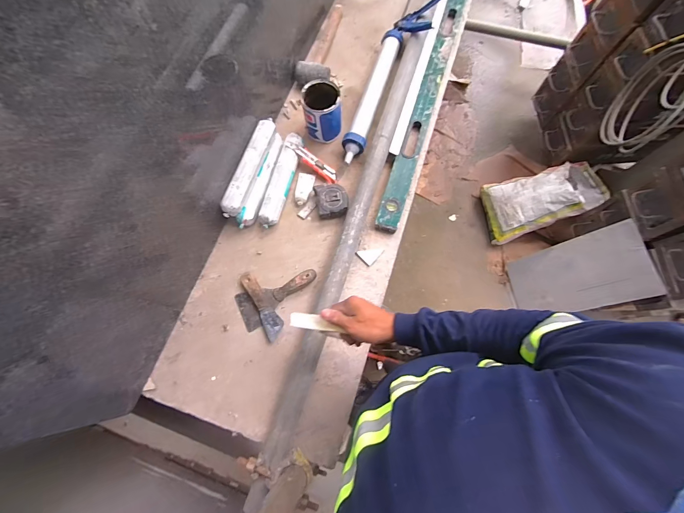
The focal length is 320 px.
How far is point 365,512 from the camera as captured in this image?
26.3cm

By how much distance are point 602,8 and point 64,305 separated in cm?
192.8

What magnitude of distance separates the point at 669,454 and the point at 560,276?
4.500ft

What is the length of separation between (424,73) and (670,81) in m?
0.752

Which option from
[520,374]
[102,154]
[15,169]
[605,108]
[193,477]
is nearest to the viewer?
[520,374]

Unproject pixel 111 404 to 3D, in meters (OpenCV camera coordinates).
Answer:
(-0.453, 0.291, 0.625)

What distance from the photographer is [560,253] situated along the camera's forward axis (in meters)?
1.291

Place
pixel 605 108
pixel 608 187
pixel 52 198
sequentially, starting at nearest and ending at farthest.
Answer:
1. pixel 52 198
2. pixel 605 108
3. pixel 608 187

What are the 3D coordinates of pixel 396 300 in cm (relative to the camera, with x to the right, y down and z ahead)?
(26.8, 21.6, 155.6)

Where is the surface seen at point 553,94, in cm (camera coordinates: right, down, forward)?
(102.3, -78.3, 153.2)

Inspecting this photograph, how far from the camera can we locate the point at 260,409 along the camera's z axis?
70.5cm

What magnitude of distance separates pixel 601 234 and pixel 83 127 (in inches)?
60.32

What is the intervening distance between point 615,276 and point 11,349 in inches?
65.16

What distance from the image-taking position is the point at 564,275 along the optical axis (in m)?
1.297

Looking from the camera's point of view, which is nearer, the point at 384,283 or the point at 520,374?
the point at 520,374

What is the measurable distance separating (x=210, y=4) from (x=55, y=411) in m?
0.725

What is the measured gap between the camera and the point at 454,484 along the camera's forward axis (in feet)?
0.673

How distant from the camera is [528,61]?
79.73 inches

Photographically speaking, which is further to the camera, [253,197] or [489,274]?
[489,274]

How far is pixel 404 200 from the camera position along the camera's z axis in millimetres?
825

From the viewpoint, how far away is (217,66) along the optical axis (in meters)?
0.620

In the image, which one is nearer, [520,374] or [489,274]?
[520,374]

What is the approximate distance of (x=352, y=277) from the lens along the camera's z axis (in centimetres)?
77.9
